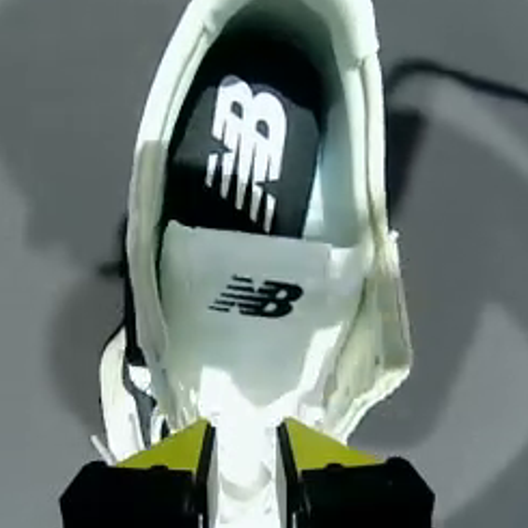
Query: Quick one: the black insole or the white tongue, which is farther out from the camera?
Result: The black insole.
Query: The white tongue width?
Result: 5.0cm.
